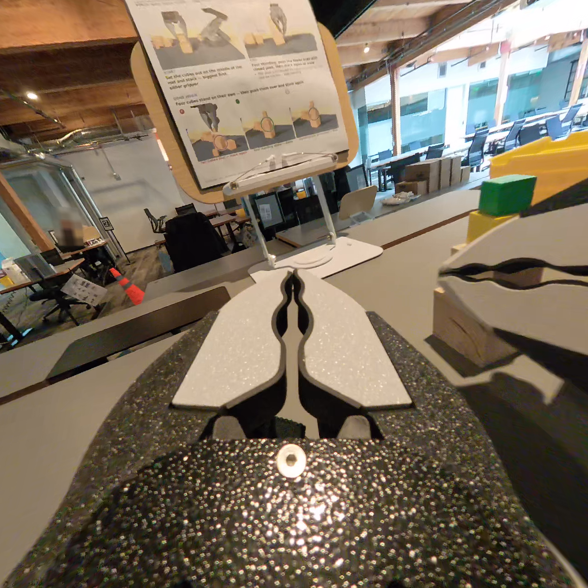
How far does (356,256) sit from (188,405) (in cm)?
40.6

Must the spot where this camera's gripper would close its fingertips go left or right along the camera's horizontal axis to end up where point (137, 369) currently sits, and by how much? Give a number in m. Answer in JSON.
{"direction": "left", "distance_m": 0.186}

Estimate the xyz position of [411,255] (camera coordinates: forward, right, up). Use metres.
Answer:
(0.396, 0.189, 0.061)

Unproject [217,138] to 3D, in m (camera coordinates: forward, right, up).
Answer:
(0.388, -0.120, 0.245)

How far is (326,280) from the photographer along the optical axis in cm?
38.6

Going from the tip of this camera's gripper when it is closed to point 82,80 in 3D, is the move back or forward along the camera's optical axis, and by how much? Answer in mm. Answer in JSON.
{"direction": "forward", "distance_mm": 3658}

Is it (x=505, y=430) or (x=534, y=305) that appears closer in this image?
(x=534, y=305)

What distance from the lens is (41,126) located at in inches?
196.66

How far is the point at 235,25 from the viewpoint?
381 mm

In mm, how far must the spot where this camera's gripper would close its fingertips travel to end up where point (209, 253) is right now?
2823

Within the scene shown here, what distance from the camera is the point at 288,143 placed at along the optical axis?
426mm

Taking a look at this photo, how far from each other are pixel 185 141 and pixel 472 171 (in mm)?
6133

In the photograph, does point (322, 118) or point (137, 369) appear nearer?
point (137, 369)

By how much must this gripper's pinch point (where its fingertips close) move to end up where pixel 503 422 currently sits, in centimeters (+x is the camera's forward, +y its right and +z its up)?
(1.3, 13.4, -9.2)

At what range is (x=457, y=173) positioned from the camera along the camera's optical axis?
2.500 m

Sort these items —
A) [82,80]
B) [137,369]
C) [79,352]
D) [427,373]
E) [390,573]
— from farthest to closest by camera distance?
[82,80]
[79,352]
[137,369]
[427,373]
[390,573]

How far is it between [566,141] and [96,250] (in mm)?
6337

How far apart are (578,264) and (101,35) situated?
186.17 inches

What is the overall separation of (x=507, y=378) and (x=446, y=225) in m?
0.380

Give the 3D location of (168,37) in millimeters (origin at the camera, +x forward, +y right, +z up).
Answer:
(353, -180, 367)

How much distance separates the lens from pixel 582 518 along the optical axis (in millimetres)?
115

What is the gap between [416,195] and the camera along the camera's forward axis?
7.975ft

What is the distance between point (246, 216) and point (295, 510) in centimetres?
407.9

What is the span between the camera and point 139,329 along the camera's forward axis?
381 mm

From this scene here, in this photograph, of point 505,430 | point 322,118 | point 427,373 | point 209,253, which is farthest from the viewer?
point 209,253

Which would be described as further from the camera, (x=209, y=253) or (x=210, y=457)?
(x=209, y=253)

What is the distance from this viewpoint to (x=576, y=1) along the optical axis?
12.886ft
